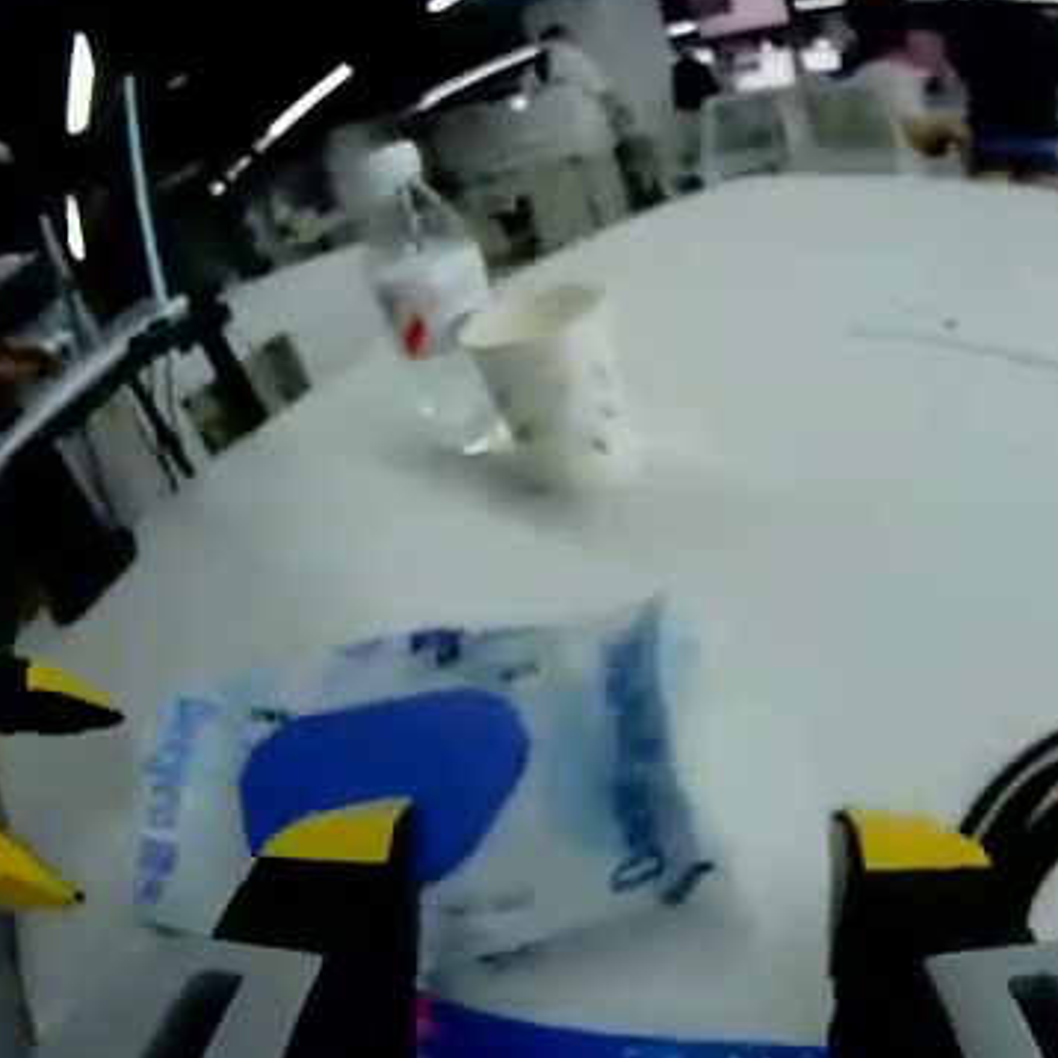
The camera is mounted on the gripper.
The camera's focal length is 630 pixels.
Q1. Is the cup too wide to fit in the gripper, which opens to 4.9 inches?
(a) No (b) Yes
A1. (a) No

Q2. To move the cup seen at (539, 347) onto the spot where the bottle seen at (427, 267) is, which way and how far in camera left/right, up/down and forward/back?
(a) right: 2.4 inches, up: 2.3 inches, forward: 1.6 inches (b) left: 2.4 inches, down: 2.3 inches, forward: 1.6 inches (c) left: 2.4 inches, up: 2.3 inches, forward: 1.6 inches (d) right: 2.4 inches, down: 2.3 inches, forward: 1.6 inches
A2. (c) left: 2.4 inches, up: 2.3 inches, forward: 1.6 inches

